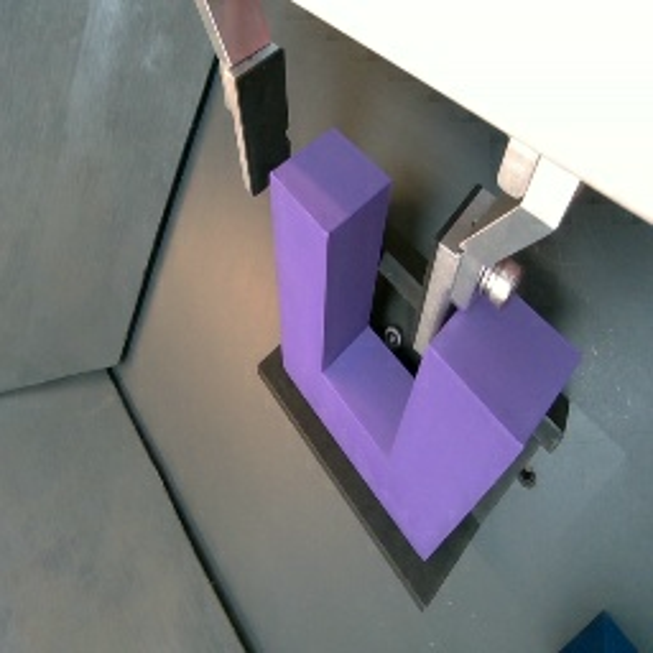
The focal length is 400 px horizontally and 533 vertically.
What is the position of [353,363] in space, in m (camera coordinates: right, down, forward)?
(0.015, 0.013, 0.179)

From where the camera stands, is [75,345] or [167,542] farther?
[75,345]

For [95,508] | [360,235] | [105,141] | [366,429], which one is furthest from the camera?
[95,508]

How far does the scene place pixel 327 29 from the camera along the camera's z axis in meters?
0.229

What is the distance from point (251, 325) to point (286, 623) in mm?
151

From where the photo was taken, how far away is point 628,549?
159mm

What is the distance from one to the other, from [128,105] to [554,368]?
0.293 metres

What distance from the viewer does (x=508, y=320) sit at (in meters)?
0.111

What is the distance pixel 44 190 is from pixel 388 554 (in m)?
0.309

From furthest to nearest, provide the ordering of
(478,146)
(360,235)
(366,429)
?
1. (478,146)
2. (366,429)
3. (360,235)

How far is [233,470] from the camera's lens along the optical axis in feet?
0.938

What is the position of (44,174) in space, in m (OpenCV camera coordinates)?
(-0.205, -0.085, 0.294)

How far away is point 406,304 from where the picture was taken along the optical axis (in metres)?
0.202

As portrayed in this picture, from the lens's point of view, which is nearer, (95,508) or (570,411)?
(570,411)

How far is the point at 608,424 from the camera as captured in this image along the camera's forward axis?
0.161 meters

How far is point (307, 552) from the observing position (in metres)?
0.251

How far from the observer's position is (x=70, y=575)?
0.977 ft

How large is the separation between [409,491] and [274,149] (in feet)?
0.379

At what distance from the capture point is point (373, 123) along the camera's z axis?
21.6 centimetres

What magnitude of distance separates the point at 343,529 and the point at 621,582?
0.435 ft

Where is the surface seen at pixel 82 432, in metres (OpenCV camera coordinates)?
(-0.206, 0.070, 0.344)

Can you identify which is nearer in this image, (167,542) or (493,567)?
(493,567)

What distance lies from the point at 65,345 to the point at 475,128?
34.5 cm
